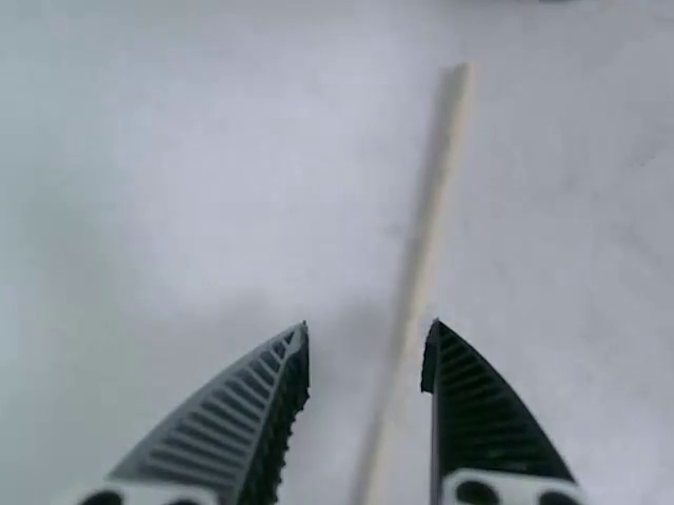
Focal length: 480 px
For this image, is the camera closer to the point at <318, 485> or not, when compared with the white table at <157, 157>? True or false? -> false
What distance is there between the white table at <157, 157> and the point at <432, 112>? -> approx. 8 centimetres
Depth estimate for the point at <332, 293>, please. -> approx. 14 centimetres
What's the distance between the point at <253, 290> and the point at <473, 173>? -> approx. 7 centimetres
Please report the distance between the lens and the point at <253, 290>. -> approx. 14 centimetres
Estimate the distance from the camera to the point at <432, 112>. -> approx. 12 centimetres
